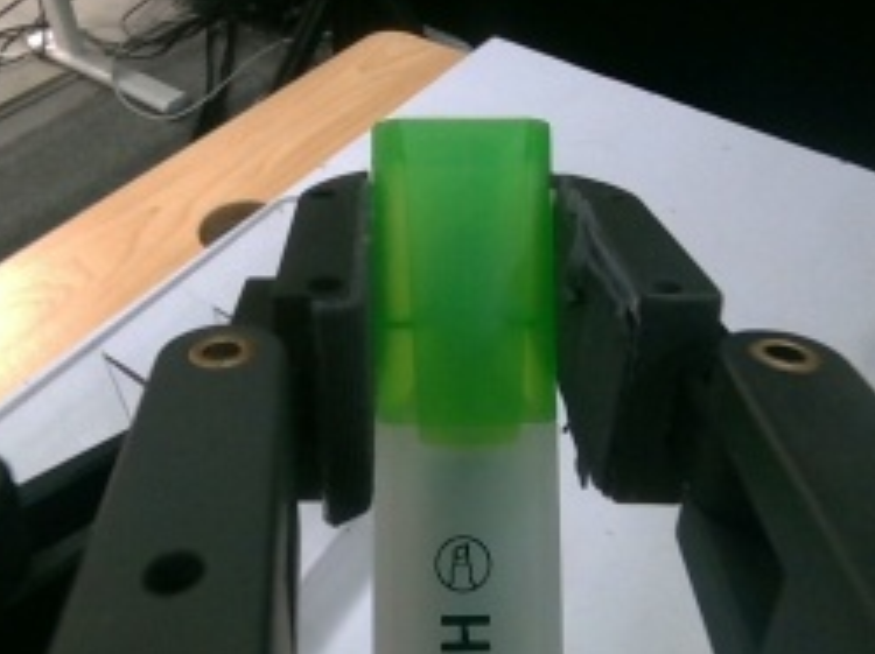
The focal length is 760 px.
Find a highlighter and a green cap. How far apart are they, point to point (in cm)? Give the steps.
Highlighter: at (467, 624), depth ≈ 9.9 cm
Green cap: at (463, 201), depth ≈ 10.2 cm
Offset across the image ≈ 5.6 cm
Depth offset = 10.2 − 9.9 = 0.3 cm
Distance = √(offset across the image² + depth offset²) = √(5.6² + 0.3²) = 5.6 cm
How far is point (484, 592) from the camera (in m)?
0.100
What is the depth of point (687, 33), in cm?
113.4
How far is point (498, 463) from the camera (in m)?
0.101
